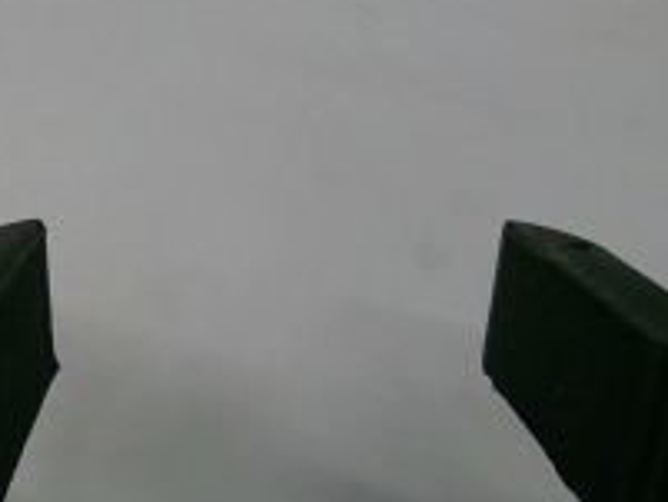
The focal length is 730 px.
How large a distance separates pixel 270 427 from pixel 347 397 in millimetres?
15

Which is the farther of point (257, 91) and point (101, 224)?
point (257, 91)

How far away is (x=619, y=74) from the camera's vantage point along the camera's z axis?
212 mm

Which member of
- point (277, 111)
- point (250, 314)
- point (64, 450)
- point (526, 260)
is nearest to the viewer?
point (526, 260)

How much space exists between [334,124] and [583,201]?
0.06 metres

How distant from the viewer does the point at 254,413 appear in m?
0.13

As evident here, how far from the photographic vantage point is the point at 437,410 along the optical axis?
13.6 cm

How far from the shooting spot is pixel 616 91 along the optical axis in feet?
0.68

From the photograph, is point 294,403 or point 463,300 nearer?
point 294,403

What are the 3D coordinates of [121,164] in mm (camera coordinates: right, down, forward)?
(-51, -21, 167)

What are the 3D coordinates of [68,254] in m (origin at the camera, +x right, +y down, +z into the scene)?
(-0.057, 0.001, 0.148)

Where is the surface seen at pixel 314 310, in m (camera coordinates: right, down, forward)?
(-0.004, 0.012, 0.146)

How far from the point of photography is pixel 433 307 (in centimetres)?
15.1

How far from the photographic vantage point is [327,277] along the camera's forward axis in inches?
6.00

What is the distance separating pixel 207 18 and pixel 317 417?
13.1 centimetres

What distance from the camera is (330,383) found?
13.6 cm

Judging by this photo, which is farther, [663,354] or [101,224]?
[101,224]

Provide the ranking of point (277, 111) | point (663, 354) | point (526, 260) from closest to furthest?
point (663, 354)
point (526, 260)
point (277, 111)

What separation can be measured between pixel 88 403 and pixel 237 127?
8.2cm

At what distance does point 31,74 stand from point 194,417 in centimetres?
11.2

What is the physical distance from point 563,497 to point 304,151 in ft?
0.30

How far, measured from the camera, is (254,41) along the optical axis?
0.20 metres

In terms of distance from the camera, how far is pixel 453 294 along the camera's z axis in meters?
0.15
